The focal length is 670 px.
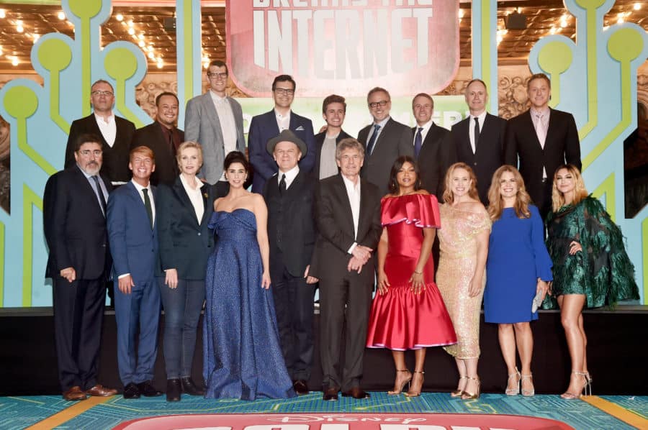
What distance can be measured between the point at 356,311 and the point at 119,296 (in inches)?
66.3

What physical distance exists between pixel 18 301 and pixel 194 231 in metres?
2.77

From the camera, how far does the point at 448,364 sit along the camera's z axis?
16.2 feet

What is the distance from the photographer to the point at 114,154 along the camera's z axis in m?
5.43

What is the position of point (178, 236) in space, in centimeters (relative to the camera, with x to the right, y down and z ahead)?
(-102, 16, 470)

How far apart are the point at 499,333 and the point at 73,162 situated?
139 inches

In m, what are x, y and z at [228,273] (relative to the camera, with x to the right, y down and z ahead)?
(-0.67, 0.41, 4.70)

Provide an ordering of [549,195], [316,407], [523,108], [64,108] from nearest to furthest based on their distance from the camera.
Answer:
[316,407] < [549,195] < [64,108] < [523,108]

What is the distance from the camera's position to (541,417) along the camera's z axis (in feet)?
13.5

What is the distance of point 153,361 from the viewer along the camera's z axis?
15.8ft

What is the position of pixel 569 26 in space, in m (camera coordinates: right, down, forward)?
(4.13, -3.17, 11.22)

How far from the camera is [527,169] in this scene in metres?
5.43

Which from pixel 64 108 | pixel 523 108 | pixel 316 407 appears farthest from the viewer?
pixel 523 108

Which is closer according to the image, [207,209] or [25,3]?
[207,209]

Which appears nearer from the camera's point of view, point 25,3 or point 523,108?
point 25,3

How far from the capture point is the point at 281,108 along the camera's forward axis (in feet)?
17.6

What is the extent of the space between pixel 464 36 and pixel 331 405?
5.61 meters

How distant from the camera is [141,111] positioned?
641cm

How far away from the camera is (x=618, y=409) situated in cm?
443

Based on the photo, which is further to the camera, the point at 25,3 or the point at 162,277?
the point at 25,3

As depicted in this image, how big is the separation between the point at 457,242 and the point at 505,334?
748 millimetres

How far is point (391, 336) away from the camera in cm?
464

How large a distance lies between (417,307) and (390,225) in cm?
60
